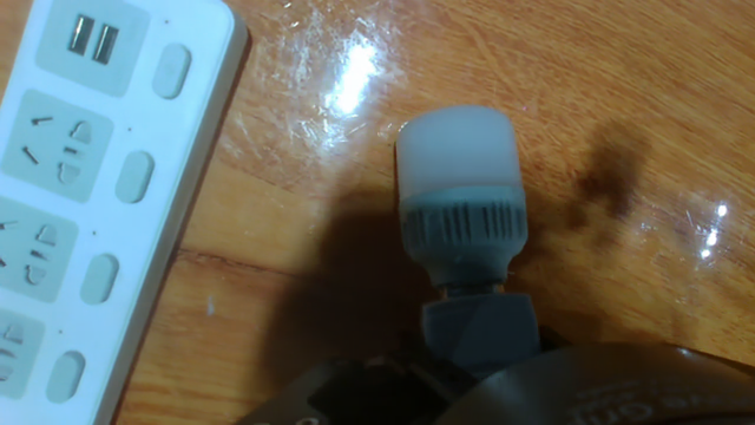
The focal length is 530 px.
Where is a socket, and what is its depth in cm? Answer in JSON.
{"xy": [61, 135], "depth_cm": 19.8}
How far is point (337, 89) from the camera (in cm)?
23.2
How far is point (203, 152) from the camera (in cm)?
21.9
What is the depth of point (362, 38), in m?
0.230
